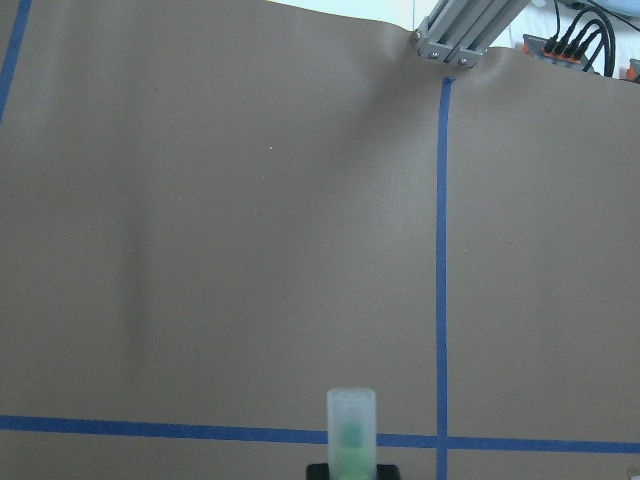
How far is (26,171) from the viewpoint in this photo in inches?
14.82

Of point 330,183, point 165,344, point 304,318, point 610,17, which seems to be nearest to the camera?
point 165,344

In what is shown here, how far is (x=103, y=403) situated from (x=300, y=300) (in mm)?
172

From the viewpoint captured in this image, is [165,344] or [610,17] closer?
[165,344]

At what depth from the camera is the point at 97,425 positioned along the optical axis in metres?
0.350

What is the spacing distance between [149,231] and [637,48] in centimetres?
74.6

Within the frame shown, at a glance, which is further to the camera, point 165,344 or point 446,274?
point 446,274

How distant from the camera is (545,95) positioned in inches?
19.90

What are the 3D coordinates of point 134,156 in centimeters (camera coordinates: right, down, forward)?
(-15.9, -7.3, 39.8)

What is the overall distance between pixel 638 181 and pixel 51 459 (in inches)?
24.28

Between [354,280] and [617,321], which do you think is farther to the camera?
[617,321]

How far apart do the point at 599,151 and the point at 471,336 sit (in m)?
0.261

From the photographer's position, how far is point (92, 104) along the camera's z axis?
0.399m

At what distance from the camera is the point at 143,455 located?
1.155 ft

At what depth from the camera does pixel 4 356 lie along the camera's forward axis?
0.346 m

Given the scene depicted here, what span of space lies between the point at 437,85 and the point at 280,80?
0.162 metres

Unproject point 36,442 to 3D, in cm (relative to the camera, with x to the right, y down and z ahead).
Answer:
(-20.8, 14.7, 33.9)

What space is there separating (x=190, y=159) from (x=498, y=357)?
1.092ft

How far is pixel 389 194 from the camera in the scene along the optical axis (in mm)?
441

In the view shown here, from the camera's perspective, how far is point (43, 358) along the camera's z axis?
0.351 metres

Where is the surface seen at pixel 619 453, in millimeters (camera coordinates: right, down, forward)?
(284, 200, 437)

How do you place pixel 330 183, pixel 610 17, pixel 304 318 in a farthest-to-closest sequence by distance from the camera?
pixel 610 17 > pixel 330 183 > pixel 304 318

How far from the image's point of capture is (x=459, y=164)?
0.464 metres
